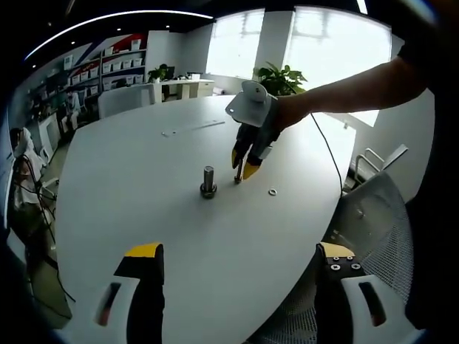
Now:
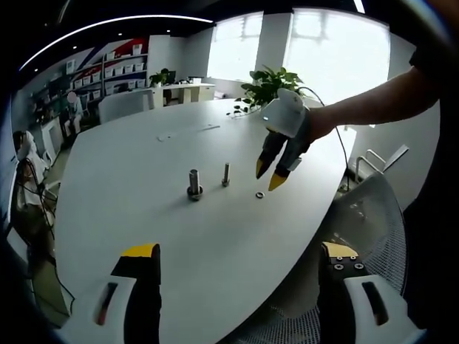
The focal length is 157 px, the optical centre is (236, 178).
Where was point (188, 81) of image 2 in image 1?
[186, 77]
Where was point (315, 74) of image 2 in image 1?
[315, 72]
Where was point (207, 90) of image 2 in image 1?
[206, 86]
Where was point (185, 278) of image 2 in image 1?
[203, 282]
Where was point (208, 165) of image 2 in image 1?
[216, 162]
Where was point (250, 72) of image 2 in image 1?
[254, 69]
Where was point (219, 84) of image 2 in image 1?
[218, 80]
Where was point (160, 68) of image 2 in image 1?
[159, 63]
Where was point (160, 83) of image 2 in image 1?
[159, 79]
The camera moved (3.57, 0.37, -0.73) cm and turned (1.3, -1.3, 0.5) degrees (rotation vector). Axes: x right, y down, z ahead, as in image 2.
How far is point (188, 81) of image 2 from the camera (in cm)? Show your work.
Same point in image 1: (186, 77)
Lens distortion: too large to triangulate
Depth ≈ 338.3 cm
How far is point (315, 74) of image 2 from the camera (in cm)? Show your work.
Same point in image 1: (315, 72)
Lens distortion: too large to triangulate
Depth ≈ 197.9 cm
